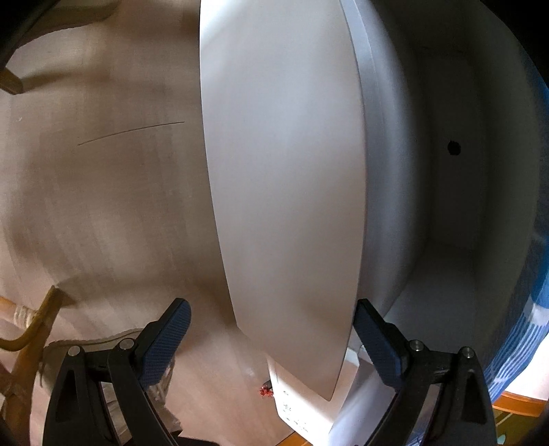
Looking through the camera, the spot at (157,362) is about 65 mm away.
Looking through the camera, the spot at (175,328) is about 86 mm away.
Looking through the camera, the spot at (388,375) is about 60 mm away.
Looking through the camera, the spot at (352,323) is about 99 mm away.
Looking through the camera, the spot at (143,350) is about 60 mm away.
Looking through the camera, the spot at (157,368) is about 64 mm away.
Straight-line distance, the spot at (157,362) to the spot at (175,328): 22 mm.
